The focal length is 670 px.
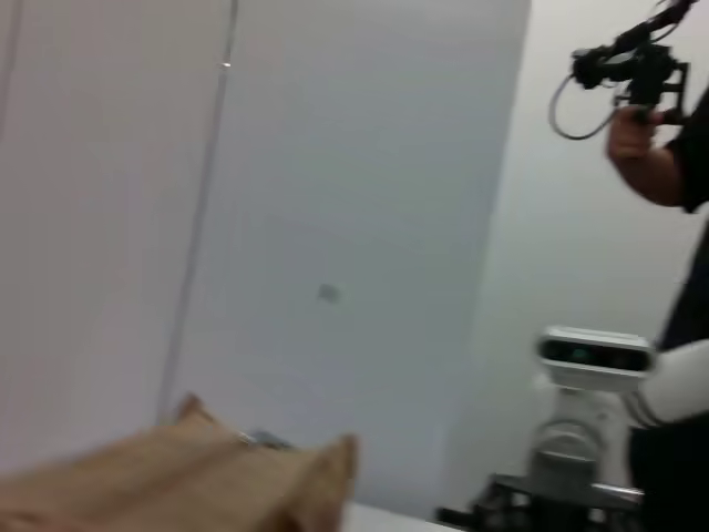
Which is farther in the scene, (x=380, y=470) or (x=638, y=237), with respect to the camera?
(x=638, y=237)

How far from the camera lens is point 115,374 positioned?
758mm

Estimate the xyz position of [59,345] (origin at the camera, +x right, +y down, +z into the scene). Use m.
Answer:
(-0.273, 0.072, 0.646)

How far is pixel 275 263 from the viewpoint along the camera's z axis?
93.5 centimetres

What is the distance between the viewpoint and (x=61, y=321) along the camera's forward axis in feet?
2.11

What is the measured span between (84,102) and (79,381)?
0.28 metres

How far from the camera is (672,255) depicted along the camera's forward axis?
72.54 inches

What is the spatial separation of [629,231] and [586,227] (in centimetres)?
11.6

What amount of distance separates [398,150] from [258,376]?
0.37m

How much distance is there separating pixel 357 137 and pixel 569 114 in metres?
1.08

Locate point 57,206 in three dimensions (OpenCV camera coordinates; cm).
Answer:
(-25.9, -5.6, 60.9)

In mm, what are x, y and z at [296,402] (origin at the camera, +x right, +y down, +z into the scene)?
(-71, 189, 952)

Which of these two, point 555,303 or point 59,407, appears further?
point 555,303

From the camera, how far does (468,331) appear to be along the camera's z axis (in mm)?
953

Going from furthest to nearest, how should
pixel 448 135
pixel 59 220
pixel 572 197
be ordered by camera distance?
pixel 572 197 > pixel 448 135 > pixel 59 220

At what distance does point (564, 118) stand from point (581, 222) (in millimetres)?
282

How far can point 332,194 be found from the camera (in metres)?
0.92

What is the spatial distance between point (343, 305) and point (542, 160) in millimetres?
1083

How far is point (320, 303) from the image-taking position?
94.4cm

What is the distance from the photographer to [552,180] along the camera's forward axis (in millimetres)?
1828

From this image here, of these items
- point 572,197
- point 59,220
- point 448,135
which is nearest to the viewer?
point 59,220

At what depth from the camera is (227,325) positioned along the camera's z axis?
0.94 m

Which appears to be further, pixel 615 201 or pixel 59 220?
pixel 615 201
